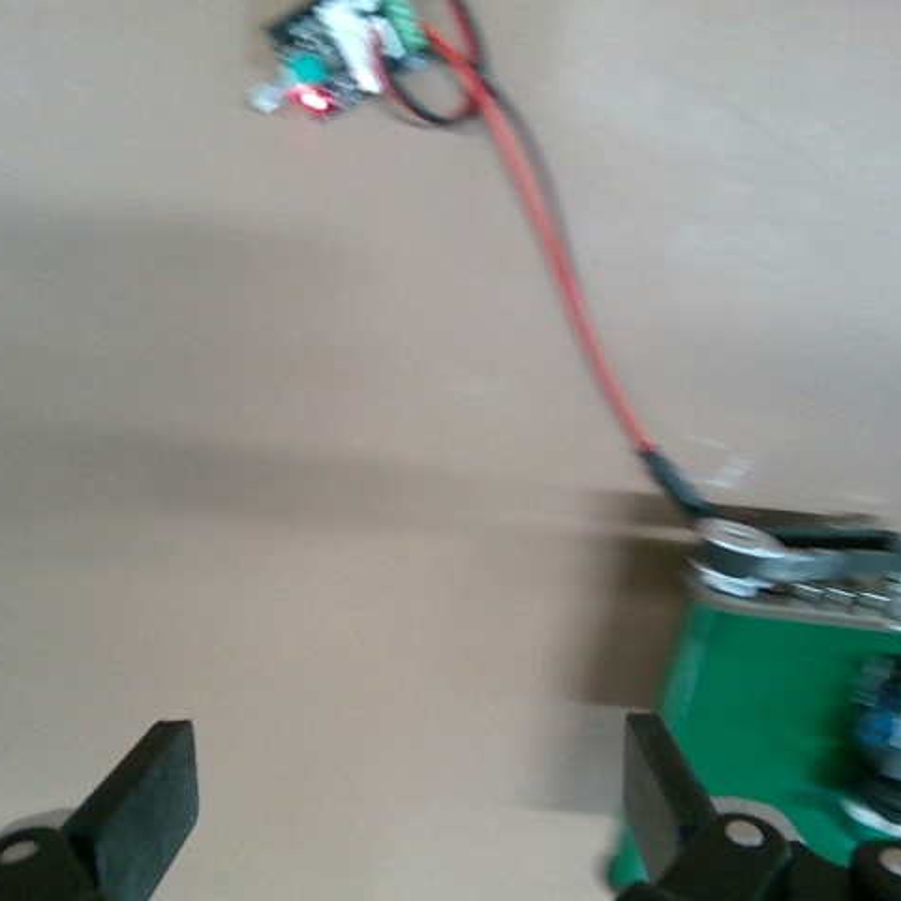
Question: Is the green-capped button at column 308, row 70 positioned to the left or right of the gripper in this frame?
Answer: Left

